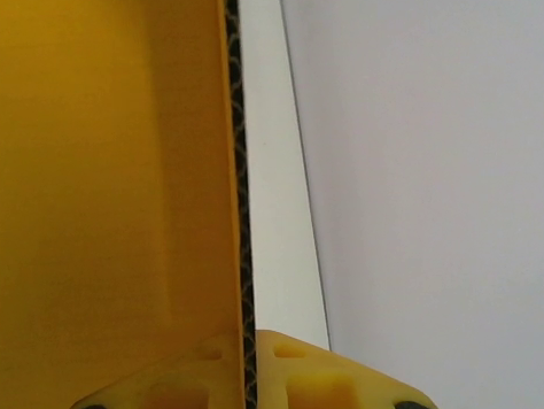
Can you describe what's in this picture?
A close view shows the dark corrugated edge of an upright sheet between yellow gripper fingers, with a yellow-orange surface on the left and pale white and grey surfaces on the right.
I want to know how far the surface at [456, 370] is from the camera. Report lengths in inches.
Roughly 18.3 inches.
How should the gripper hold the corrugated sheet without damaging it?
Grip it gently by the edge so the corrugated layer isn't crushed.
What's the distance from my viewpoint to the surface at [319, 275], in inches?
Roughly 19.6 inches.
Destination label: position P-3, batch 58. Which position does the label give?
The label gives position P-3.
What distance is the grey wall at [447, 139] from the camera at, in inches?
Roughly 16.9 inches.
